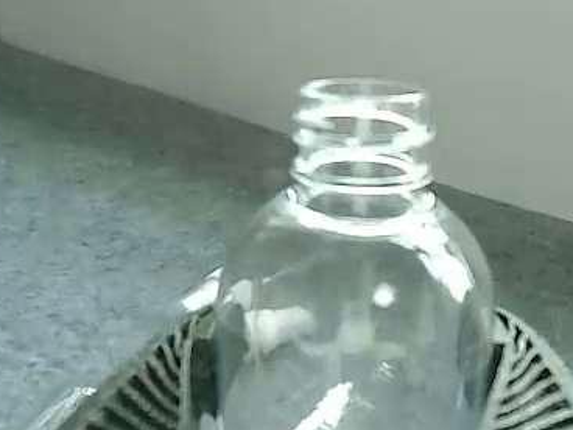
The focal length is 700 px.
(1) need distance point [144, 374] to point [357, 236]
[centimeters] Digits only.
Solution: 3.6
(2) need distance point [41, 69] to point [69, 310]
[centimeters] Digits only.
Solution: 34.8
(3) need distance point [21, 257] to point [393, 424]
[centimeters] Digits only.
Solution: 31.8
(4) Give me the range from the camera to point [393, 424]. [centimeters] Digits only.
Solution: 10.8
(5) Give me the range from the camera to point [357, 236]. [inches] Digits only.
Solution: 4.0
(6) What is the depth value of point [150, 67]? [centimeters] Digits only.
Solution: 60.5
